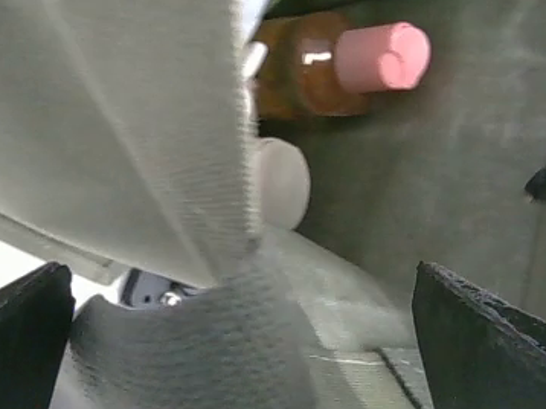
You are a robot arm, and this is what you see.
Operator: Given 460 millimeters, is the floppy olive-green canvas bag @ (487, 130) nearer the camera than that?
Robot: Yes.
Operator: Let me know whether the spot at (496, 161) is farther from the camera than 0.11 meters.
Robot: Yes.
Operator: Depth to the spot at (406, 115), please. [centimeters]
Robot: It's roughly 29.7 centimeters from the lens.
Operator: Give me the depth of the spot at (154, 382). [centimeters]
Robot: Roughly 10.9 centimeters.
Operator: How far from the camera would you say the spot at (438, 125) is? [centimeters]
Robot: The camera is 28.2 centimeters from the spot at (438, 125).
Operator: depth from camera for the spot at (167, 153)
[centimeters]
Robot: Around 10.3 centimeters.
